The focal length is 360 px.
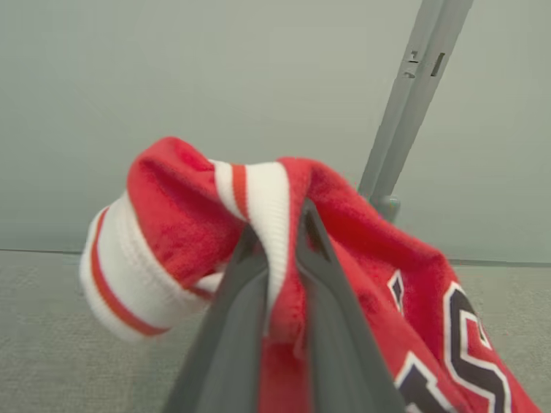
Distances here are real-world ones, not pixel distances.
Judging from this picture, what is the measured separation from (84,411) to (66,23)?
13.24 inches

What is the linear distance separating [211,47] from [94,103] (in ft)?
0.486

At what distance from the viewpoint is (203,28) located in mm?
352

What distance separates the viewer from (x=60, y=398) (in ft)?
0.661

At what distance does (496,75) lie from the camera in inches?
17.42

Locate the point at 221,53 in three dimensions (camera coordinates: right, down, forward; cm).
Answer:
(-5.7, -16.2, 37.1)

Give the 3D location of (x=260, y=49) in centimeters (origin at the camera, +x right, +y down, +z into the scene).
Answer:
(-1.5, -16.7, 37.4)

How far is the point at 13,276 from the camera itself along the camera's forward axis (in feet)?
0.864

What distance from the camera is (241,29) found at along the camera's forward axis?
357 mm

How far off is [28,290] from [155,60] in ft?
0.813

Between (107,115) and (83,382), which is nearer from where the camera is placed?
(83,382)

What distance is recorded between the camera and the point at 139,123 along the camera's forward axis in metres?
0.414

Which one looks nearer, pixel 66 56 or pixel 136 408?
pixel 136 408

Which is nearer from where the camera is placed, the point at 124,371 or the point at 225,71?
the point at 124,371

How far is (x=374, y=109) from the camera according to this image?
0.446 metres

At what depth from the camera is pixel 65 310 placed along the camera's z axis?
0.245m

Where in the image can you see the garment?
(448, 325)

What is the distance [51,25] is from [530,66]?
0.553 metres
